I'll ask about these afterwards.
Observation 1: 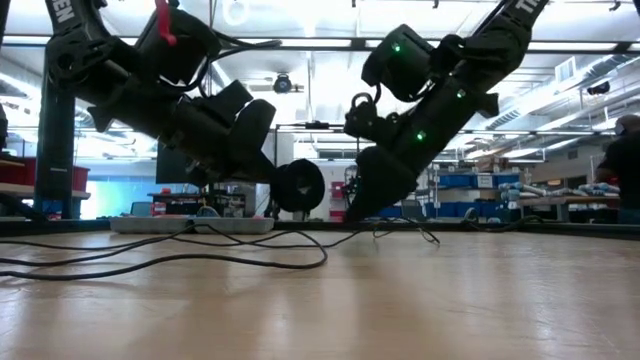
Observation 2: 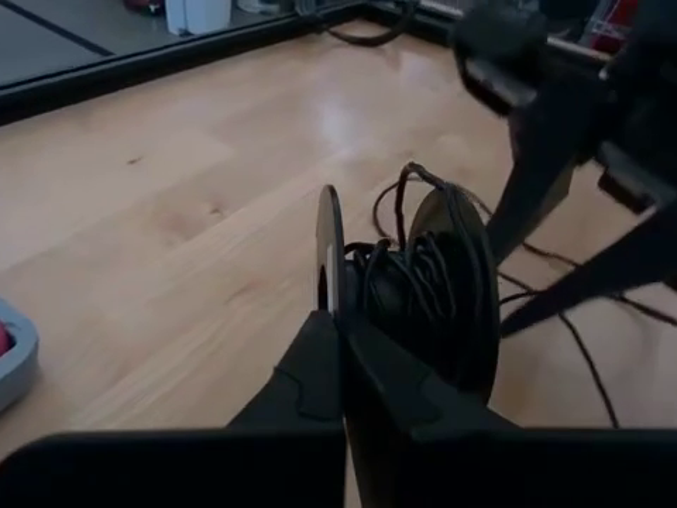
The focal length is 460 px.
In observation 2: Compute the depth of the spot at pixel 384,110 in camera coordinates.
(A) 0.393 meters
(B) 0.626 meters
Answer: (A)
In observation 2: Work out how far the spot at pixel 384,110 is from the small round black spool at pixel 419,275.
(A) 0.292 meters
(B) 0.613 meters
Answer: (A)
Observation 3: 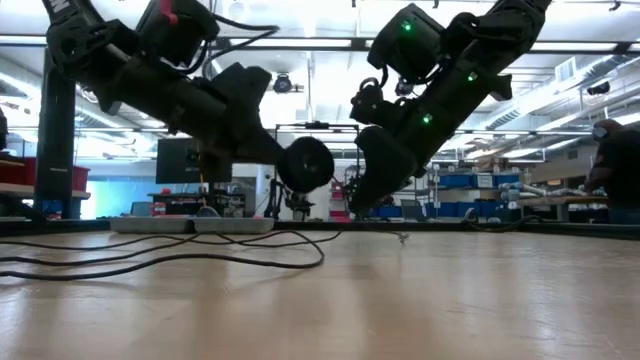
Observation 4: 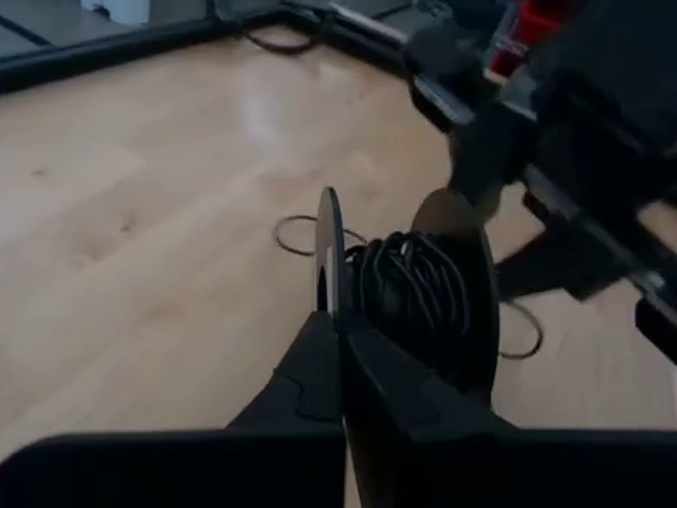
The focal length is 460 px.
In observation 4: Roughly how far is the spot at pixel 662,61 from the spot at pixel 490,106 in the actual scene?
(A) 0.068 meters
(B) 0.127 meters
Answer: (A)
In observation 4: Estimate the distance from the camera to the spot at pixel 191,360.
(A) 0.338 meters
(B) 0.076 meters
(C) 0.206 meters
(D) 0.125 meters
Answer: (C)
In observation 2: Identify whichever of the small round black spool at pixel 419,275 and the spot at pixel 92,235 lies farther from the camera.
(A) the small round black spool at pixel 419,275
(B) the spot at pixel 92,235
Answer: (B)
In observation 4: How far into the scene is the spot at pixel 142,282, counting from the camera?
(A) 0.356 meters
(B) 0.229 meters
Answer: (B)
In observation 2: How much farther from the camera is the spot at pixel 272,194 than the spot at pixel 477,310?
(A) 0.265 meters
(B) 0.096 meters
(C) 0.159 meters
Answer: (C)
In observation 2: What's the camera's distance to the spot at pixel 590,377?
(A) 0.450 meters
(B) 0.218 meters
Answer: (B)
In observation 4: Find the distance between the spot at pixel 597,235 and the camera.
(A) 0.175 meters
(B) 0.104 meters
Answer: (A)
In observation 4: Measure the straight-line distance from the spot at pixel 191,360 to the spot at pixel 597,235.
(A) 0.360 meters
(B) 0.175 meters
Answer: (B)
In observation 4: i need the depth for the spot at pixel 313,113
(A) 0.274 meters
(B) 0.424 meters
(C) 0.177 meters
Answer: (B)
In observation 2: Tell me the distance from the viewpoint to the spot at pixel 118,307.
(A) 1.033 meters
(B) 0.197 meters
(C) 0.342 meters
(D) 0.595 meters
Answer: (B)
